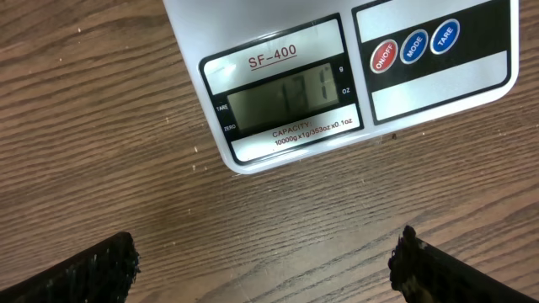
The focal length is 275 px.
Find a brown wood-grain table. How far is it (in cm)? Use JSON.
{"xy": [100, 126], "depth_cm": 15.6}
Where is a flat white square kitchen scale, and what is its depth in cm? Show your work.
Pixel: (277, 24)
Edges: (195, 87), (512, 87)
Size in pixels = 512 - 195 = 317 px
Real size ≈ 15.5 cm
Depth = focal length * real size / size in pixels = 275 * 15.5 / 317 = 13.4 cm
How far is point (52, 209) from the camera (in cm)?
16.6
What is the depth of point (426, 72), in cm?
13.1
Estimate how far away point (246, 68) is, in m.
0.128
